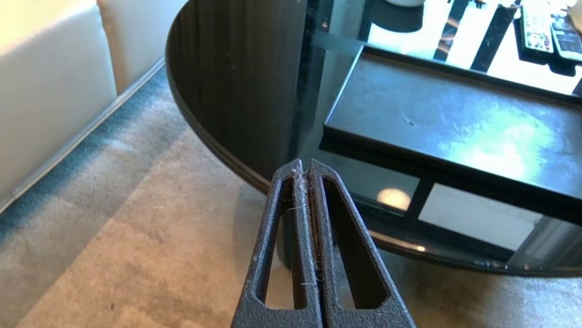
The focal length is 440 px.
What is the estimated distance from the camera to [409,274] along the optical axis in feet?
3.19

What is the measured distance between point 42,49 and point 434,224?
2.514 feet

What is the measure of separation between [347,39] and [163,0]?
2.026 feet

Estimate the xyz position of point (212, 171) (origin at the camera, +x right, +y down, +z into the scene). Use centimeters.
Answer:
(-20.9, 2.0, 114.9)

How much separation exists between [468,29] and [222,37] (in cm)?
48.4

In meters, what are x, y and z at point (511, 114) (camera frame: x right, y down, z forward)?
(0.320, -0.070, 0.660)

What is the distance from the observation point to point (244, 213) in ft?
3.42

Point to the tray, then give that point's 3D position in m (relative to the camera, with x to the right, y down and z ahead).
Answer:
[467,126], at (0.246, -0.052, 0.632)

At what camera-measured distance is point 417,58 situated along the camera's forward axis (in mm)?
740

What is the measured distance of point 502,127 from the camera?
63.6 cm

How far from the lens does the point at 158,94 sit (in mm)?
1368

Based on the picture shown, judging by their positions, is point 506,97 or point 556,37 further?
point 556,37

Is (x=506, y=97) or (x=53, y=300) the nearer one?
(x=506, y=97)

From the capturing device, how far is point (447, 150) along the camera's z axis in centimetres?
58.8

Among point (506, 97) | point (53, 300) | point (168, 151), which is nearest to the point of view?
point (506, 97)

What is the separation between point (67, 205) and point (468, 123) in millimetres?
894

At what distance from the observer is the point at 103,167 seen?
1.13 meters

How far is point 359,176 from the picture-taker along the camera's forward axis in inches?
21.30
